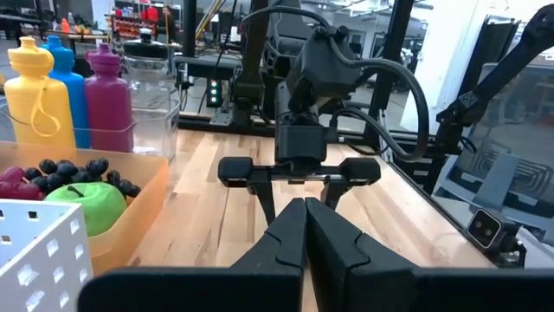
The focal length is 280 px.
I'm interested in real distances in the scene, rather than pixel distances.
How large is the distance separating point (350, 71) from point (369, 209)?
261 mm

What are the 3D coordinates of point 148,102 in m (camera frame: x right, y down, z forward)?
(-0.224, -0.096, 0.477)

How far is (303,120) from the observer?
0.335 meters

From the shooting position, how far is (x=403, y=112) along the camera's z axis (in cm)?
435.1

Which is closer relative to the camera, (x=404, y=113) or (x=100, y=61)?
(x=100, y=61)

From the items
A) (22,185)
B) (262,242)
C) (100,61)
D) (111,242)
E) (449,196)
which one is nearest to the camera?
(262,242)

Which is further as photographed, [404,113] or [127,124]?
[404,113]

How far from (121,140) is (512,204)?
60.90 inches

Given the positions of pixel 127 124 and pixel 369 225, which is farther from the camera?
pixel 127 124

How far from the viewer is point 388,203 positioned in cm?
49.3

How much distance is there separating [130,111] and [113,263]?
0.300 m

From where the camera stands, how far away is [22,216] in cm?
17.7

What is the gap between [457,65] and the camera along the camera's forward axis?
3751 millimetres

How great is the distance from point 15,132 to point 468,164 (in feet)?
5.465

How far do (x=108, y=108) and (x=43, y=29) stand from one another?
192.83 inches

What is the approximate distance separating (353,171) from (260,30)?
415 mm

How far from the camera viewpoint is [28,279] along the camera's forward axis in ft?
0.460

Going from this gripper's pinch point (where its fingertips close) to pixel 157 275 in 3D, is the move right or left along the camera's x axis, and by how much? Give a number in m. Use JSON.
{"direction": "left", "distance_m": 0.025}

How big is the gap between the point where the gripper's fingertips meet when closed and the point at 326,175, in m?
0.226

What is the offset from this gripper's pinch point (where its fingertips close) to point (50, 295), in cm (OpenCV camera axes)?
(-14.1, 6.0, 5.0)

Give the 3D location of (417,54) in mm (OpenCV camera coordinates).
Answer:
(2130, -1609, 4289)

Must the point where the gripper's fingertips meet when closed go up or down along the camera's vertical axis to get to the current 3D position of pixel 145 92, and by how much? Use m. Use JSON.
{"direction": "up", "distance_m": 0.130}

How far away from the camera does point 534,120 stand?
115.4cm

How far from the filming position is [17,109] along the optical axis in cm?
39.7

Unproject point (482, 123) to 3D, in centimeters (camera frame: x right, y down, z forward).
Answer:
(96.4, -16.6, 131.6)

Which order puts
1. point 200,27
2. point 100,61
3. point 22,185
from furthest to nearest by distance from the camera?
point 200,27 → point 100,61 → point 22,185

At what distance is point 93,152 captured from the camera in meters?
0.390
